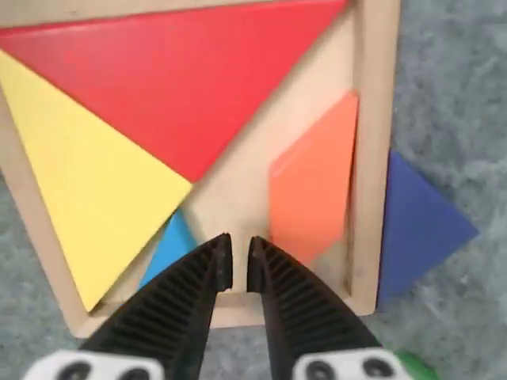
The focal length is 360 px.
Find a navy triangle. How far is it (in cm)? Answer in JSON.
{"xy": [420, 226], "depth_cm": 13.5}
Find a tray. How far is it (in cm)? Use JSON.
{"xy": [372, 119], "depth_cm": 11.9}
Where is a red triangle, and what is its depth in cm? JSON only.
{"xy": [183, 79], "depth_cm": 11.2}
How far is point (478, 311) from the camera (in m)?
0.161
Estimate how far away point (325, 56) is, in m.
0.114
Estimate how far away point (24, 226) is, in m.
0.138
